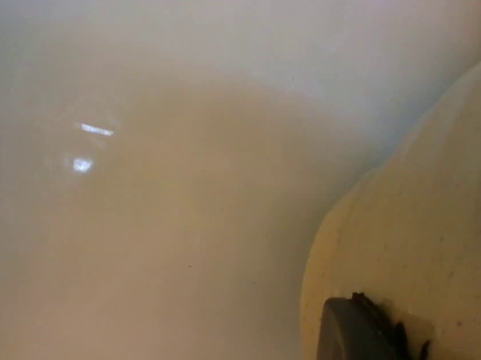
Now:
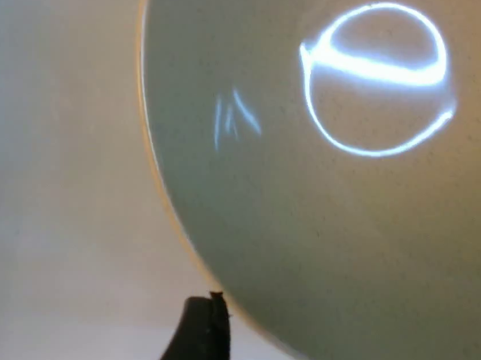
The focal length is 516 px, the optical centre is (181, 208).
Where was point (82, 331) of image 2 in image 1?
out of view
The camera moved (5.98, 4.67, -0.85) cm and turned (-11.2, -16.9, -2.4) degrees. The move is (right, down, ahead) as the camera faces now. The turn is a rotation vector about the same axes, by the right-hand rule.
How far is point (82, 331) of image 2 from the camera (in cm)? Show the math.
In image 1: out of view, so can't triangulate
Depth: about 23.9 cm
